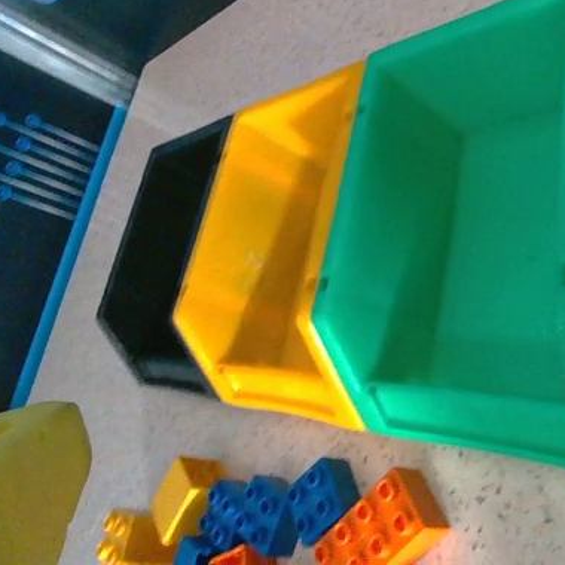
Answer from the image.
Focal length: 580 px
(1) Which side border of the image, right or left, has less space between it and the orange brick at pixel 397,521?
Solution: right
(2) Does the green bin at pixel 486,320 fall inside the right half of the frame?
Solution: yes
